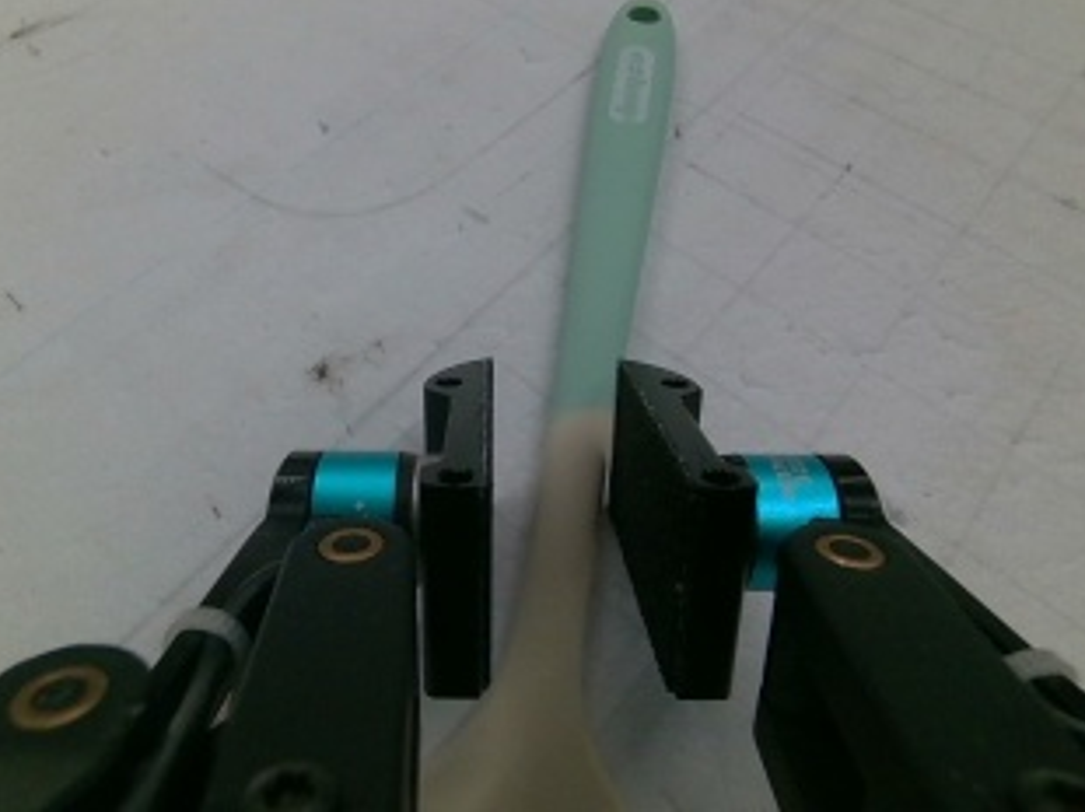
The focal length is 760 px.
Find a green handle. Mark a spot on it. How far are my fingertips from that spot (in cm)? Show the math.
Where the fingertips would meet: pixel (548, 442), depth ≈ 11.4 cm
Green handle: pixel (635, 68), depth ≈ 15.4 cm
Forward = object depth − fingertip depth = 15.4 − 11.4 = 4.0 cm
Right of the fingertips ≈ 2.1 cm
Down from the fingertips ≈ -7.4 cm
Straight-line distance = √(forward² + right² + down²) = √(4.0² + 2.1² + (-7.4)²) = 8.7 cm
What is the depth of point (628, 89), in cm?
15.1
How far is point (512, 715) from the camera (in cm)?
9.5
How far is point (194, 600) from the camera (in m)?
0.10
